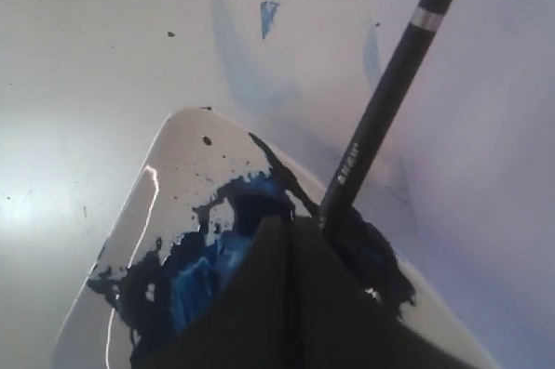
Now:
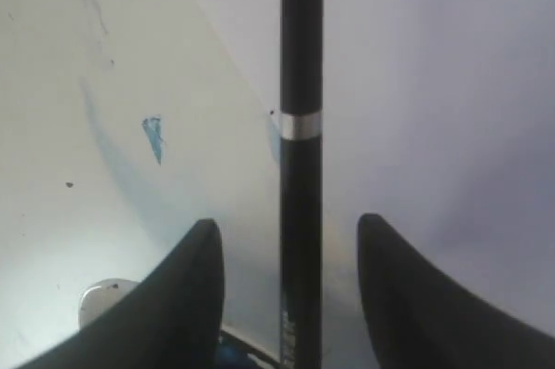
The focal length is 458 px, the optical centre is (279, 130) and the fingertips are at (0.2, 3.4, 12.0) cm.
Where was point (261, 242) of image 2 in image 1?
[331, 124]
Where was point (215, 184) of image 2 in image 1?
[306, 68]
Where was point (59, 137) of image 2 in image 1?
out of view
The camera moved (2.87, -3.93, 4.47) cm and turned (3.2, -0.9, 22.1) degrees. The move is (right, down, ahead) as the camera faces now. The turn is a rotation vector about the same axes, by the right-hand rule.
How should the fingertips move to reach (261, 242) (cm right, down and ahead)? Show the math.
Same point in image 1: (331, 124)
Lens distortion: small
With the camera's turn undone = (331, 124) rotated by (-3.2, 0.9, -22.1) degrees = (337, 128)
Disparity in y = 128 - 242 = -114 px
Pixels from centre = 128 - 130 = -2 px
Depth = (focal length * move down - pixels from centre * move ahead) / disparity = (458 * (-3.93) - (-2) * 4.47) / (-114) = (-1799.94 - (-8.94)) / (-114) = -1791 / (-114) = 15.7 cm
Right of the camera = (x - centre x) * depth / focal length = (261 - 279) * 15.7 / 458 = -0.6 cm
Down from the camera = (y - centre y) * depth / focal length = (242 - 130) * 15.7 / 458 = 3.8 cm
Offset = (right, down, depth) - fingertips = (-0.6, 3.8, 15.7) - (0.2, 3.4, 12.0) = (-0.8, 0.4, 3.7) cm
Is that point where the fingertips would close? no
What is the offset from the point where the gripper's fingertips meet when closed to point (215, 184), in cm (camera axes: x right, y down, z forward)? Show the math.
Same point in image 1: (306, 68)
Lens distortion: small
With the camera's turn undone = (306, 68) rotated by (-3.2, 0.9, -22.1) degrees = (293, 86)
Disparity in y = 86 - 184 = -98 px
Pixels from centre = 86 - 130 = -44 px
Depth = (focal length * move down - pixels from centre * move ahead) / disparity = (458 * (-3.93) - (-44) * 4.47) / (-98) = (-1799.94 - (-196.68)) / (-98) = -1603.26 / (-98) = 16.4 cm
Right of the camera = (x - centre x) * depth / focal length = (215 - 279) * 16.4 / 458 = -2.3 cm
Down from the camera = (y - centre y) * depth / focal length = (184 - 130) * 16.4 / 458 = 1.9 cm
Offset = (right, down, depth) - fingertips = (-2.3, 1.9, 16.4) - (0.2, 3.4, 12.0) = (-2.5, -1.5, 4.4) cm
Is that point where the fingertips would close? no
